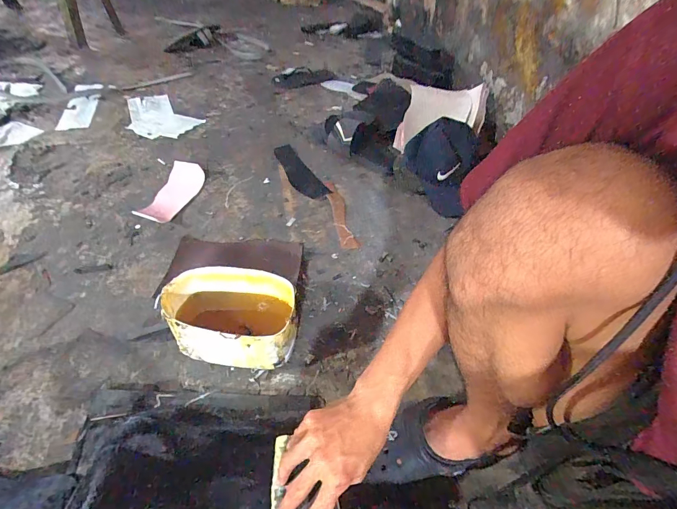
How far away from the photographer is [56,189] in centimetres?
85.3

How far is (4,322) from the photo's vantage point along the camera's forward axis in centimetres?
62.9

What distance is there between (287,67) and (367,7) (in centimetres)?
106.8

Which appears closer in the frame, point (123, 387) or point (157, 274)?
point (123, 387)

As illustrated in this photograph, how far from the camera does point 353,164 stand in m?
0.995

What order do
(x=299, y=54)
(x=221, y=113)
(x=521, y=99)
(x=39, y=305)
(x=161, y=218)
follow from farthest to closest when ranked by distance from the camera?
(x=299, y=54), (x=221, y=113), (x=521, y=99), (x=161, y=218), (x=39, y=305)

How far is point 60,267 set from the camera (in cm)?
70.3

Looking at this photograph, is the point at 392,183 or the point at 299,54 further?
the point at 299,54

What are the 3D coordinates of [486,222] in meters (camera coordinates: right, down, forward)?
(0.091, -0.020, 0.215)

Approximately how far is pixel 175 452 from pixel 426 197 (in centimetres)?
75.4

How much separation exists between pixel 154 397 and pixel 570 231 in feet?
1.978

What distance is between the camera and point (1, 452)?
503 mm

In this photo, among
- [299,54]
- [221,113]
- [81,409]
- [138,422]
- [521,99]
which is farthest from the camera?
[299,54]

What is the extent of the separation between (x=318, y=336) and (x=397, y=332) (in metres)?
0.266

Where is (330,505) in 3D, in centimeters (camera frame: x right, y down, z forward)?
(-0.8, 25.4, 35.6)

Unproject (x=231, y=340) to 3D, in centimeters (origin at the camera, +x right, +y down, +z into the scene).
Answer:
(-15.6, 12.5, 51.1)

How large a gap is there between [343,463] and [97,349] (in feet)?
1.618

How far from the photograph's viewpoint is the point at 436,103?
3.500 feet

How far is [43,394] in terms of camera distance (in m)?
0.554

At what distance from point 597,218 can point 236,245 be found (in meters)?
0.707

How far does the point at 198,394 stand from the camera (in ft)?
1.836

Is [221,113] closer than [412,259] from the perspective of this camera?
No

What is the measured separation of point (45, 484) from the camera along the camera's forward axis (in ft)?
1.552
